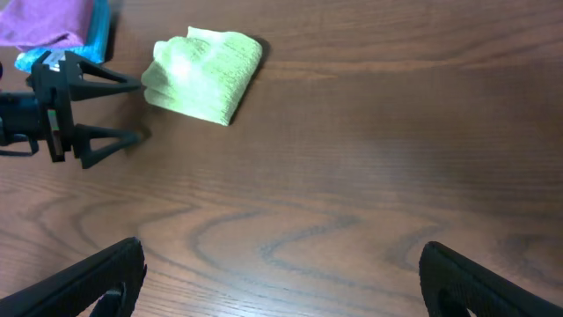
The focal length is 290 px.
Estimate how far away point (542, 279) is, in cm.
24.3
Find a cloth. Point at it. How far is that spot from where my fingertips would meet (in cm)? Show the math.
Where the fingertips would meet: pixel (278, 262), depth ≈ 9.5 cm
Cloth: pixel (196, 77), depth ≈ 38.0 cm
Ahead = object depth − fingertip depth = 38.0 − 9.5 = 28.5 cm
Right of the fingertips ≈ -11.0 cm
Down from the fingertips ≈ -14.1 cm
Distance = √(ahead² + right² + down²) = √(28.5² + (-11.0)² + (-14.1)²) = 33.6 cm
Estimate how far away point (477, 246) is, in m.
0.264
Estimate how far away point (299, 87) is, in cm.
38.1
